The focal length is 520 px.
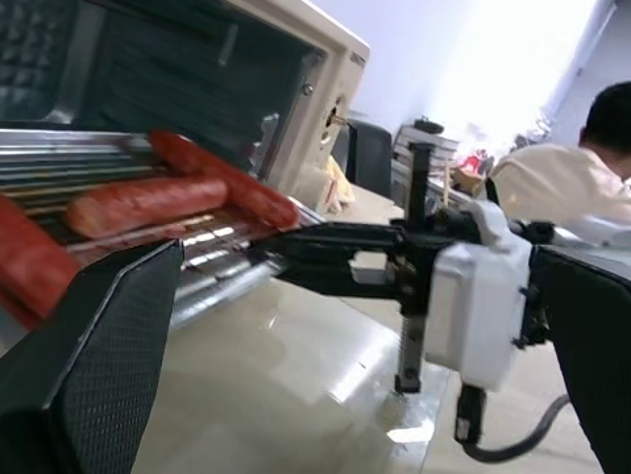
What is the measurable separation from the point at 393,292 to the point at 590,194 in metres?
0.864

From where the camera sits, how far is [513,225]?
240 mm

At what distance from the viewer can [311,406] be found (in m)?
0.306

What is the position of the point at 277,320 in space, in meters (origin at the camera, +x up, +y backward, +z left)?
(-0.060, -0.377, 0.028)

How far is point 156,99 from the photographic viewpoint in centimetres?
42.4

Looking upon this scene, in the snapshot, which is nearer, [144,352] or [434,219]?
[144,352]

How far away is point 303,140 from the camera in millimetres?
373

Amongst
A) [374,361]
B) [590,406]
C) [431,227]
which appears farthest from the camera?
[374,361]

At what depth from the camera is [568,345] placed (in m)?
0.088

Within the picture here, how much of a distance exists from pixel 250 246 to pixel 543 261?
0.622ft

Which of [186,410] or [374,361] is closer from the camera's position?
[186,410]

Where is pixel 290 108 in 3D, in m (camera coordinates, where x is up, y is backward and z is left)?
(0.093, -0.372, 0.018)

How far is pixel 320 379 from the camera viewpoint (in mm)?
332

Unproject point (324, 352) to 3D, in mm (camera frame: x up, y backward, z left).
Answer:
(-80, -362, -6)

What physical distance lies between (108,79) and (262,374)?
0.277 metres

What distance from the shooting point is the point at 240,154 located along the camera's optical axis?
0.403m

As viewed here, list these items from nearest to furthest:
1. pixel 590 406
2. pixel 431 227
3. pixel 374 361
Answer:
1. pixel 590 406
2. pixel 431 227
3. pixel 374 361

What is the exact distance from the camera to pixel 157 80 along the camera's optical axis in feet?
1.373

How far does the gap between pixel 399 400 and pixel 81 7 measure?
36.6 cm

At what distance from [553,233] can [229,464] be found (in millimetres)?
188

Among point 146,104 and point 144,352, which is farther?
point 146,104

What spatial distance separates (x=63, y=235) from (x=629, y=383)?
0.714 ft

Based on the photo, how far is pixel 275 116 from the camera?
38.1 centimetres
